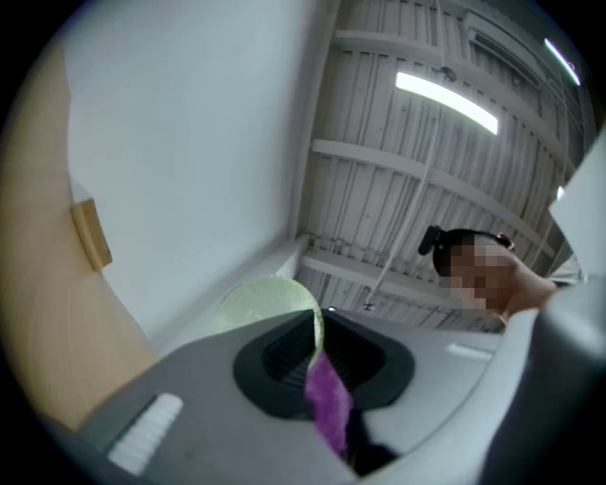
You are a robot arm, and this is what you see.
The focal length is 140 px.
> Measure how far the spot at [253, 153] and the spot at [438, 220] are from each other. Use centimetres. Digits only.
216.3
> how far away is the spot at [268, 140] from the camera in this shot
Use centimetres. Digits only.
94.6
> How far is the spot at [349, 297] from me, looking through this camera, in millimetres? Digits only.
2418
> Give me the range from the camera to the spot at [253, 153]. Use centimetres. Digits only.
87.3
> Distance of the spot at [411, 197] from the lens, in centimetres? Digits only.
150.1
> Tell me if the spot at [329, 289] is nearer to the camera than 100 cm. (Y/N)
N
